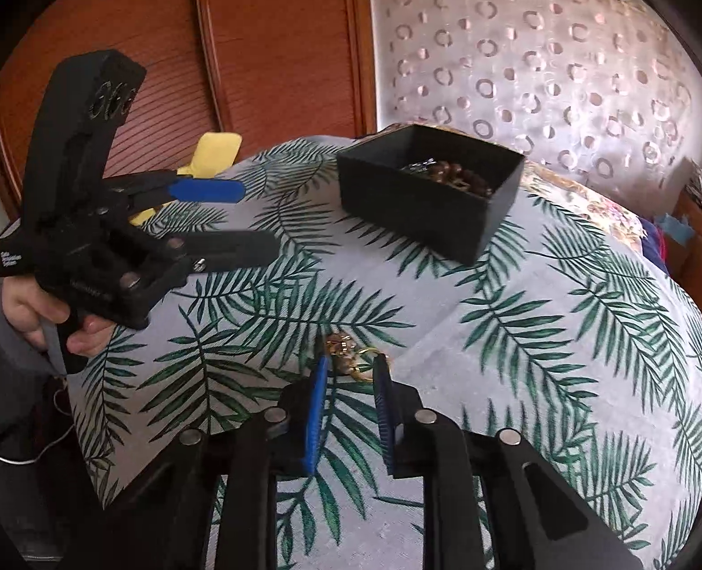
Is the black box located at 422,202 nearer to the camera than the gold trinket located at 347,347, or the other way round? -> The gold trinket sits closer.
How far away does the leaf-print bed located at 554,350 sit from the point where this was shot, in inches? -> Maybe 5.3 inches.
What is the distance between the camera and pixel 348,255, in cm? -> Close to 20.5 centimetres.
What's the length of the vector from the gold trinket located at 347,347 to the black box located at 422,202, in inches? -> I get 4.3 inches.
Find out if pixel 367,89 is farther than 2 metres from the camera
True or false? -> False.
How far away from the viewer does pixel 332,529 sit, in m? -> It's about 0.086 metres away.
